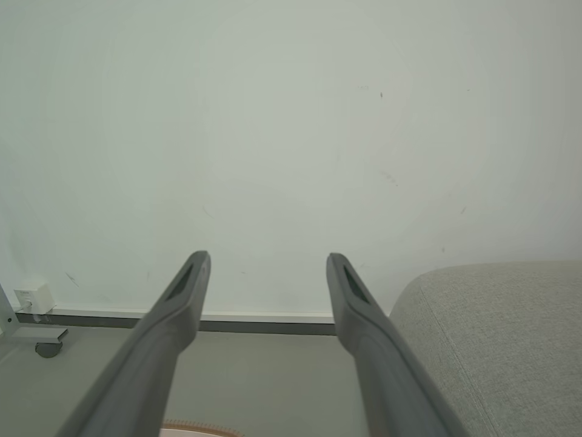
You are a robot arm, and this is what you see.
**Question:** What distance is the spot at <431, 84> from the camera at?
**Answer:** 58.7cm.

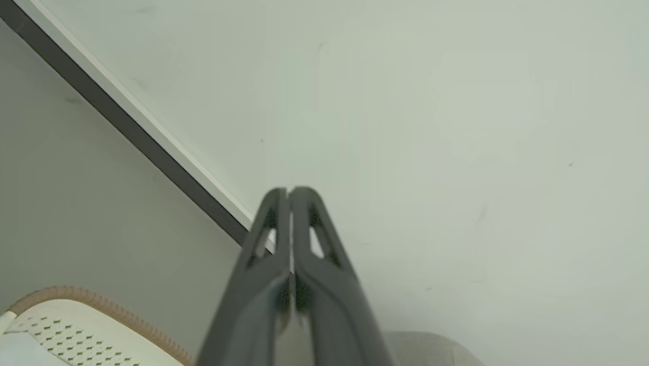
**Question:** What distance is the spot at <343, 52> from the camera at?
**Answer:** 65.7cm.

